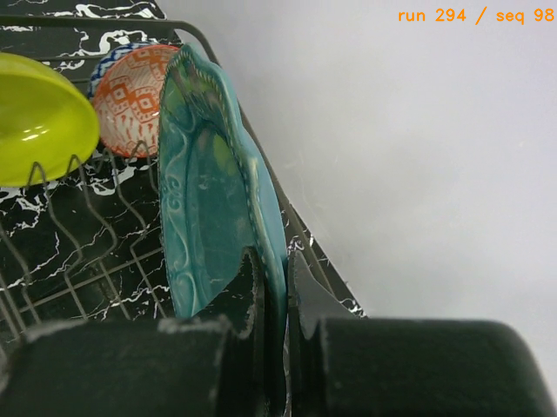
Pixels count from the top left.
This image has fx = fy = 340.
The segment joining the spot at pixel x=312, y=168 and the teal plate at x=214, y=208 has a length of 271 mm.
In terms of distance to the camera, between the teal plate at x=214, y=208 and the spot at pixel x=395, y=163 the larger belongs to the spot at pixel x=395, y=163.
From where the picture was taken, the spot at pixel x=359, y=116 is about 363 mm away.
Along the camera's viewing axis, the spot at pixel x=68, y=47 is 376 mm out.
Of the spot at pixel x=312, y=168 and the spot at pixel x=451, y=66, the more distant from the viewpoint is the spot at pixel x=312, y=168.
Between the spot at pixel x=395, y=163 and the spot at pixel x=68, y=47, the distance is 384 mm.
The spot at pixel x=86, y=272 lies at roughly 325 mm from the camera.
